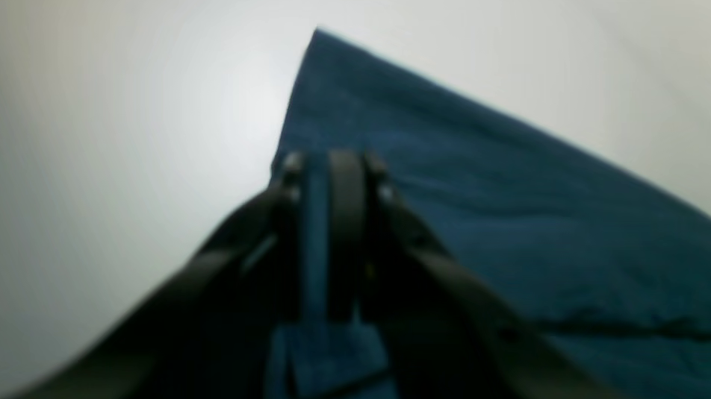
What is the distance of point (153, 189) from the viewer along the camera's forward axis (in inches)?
7.47

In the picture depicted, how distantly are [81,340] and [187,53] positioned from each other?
0.154m

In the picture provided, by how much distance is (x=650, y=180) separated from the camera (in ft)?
1.041

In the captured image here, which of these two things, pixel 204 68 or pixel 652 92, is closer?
pixel 204 68

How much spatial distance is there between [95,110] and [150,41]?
0.050 m

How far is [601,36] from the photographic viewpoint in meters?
0.353

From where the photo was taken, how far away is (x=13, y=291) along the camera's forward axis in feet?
0.514

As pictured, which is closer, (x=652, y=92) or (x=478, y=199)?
(x=478, y=199)

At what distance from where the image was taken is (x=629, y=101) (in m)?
0.338

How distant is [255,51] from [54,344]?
17.8 cm

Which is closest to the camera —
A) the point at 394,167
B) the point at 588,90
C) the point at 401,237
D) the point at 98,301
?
the point at 401,237

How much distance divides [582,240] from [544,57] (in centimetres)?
14.7

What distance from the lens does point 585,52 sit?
339mm

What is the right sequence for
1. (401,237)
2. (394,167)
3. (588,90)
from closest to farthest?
(401,237) < (394,167) < (588,90)

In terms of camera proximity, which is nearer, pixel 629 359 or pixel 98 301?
pixel 98 301

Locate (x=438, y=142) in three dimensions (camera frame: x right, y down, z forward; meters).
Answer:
(0.049, -0.034, 0.247)

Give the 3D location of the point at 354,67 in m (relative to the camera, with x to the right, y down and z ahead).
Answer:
(-0.001, -0.082, 0.252)

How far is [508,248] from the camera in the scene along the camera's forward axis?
0.243m

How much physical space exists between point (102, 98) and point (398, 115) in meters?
0.161

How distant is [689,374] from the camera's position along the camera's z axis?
260 millimetres

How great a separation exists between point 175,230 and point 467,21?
0.251 metres

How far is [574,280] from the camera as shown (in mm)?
248

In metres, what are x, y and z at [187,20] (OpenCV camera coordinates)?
(-0.096, -0.102, 0.226)
